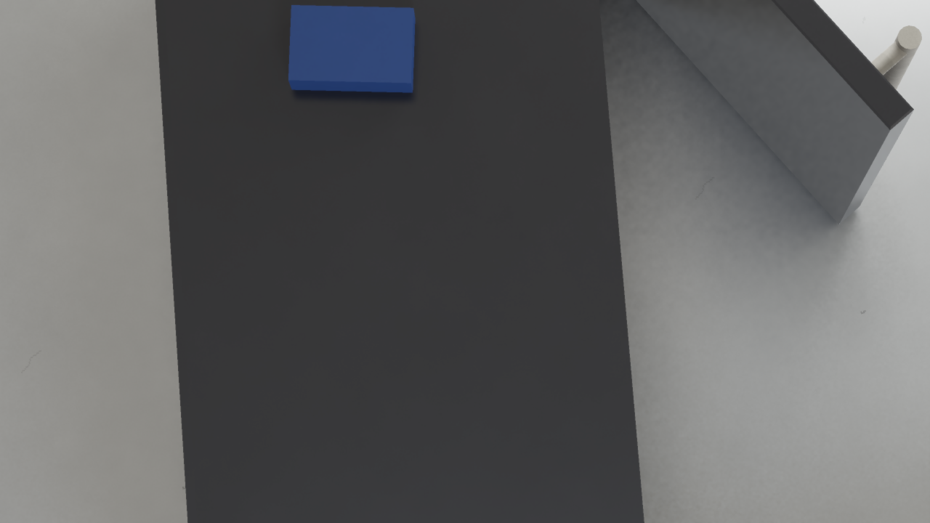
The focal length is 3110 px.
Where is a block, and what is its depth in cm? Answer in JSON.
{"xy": [352, 49], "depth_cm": 134.0}
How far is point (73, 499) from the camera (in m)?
1.567
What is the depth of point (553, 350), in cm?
133.5
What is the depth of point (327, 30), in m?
1.341
